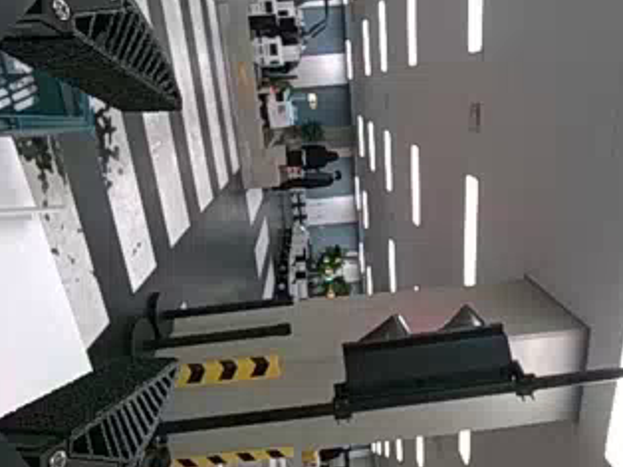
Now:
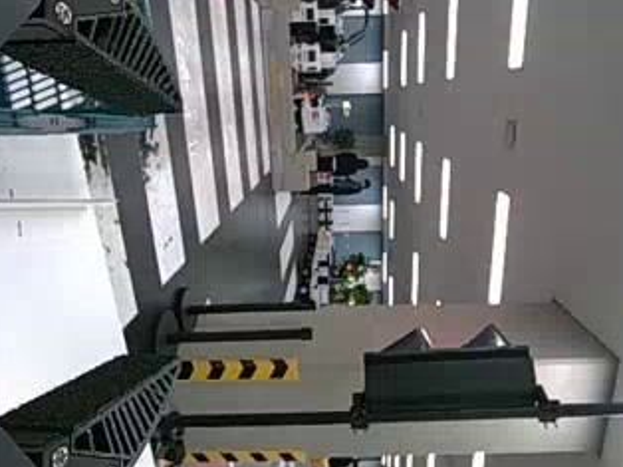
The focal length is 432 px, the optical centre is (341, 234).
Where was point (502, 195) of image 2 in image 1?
[471, 179]
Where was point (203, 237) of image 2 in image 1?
[173, 240]
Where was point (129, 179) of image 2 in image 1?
[91, 187]
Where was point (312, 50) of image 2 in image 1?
[273, 44]
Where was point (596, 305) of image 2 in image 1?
[565, 278]
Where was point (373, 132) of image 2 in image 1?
[341, 123]
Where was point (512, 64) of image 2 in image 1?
[472, 48]
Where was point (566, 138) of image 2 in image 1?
[527, 118]
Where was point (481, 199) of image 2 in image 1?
[451, 184]
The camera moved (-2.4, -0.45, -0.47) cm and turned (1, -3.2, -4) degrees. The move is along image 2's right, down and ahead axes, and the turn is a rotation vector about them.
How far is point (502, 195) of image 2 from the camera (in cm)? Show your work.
In image 1: (471, 179)
Lens distortion: small
With the camera's turn undone = (471, 179) rotated by (-1, 3.2, 4) degrees = (501, 196)
Parallax in x = 501 − 502 = -1 px, too small to triangulate
Depth by eye ≈ 423.3 cm
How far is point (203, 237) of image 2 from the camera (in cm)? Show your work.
In image 1: (173, 240)
Lens distortion: small
With the camera's turn undone = (173, 240) rotated by (-1, 3.2, 4) degrees = (200, 237)
Parallax in x = 200 − 203 = -3 px, too small to triangulate
Depth by eye ≈ 332.2 cm
